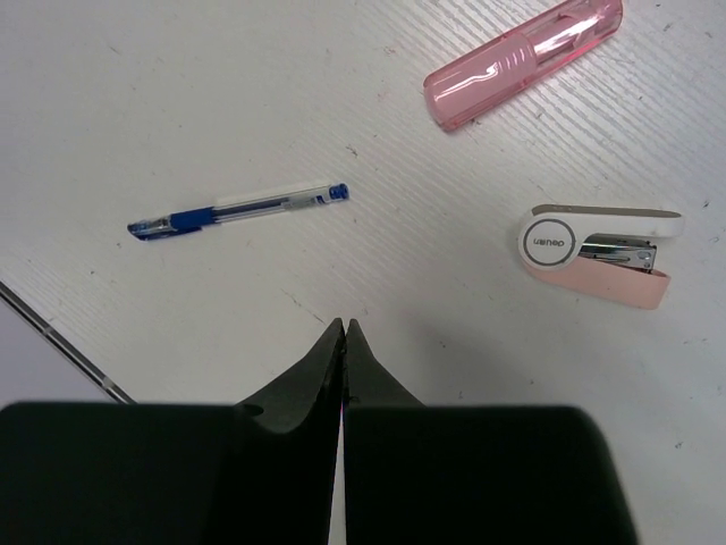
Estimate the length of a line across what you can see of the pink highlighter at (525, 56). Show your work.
True size ≈ 2.3 cm
Endpoints: (511, 31), (538, 78)
Size in the image = √((538 − 511)² + (78 − 31)²) = 54 px
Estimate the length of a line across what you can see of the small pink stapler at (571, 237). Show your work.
True size ≈ 5.6 cm
Endpoints: (524, 225), (654, 259)
Size in the image = √((654 − 524)² + (259 − 225)²) = 134 px
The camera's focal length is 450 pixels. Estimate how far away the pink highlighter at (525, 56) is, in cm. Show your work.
Depth = focal length × true size / size in the image = 450 × 2.3 / 54 = 19.2 cm
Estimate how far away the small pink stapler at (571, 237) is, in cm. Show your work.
Depth = focal length × true size / size in the image = 450 × 5.6 / 134 = 18.8 cm
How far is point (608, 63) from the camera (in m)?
0.190
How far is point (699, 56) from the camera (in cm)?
18.0
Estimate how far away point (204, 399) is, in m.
0.310
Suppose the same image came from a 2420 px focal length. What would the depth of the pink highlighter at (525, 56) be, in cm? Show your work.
Depth = focal length × true size / size in the image = 2420 × 2.3 / 54 = 103.1 cm
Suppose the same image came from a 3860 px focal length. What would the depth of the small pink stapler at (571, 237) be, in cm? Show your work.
Depth = focal length × true size / size in the image = 3860 × 5.6 / 134 = 161.3 cm
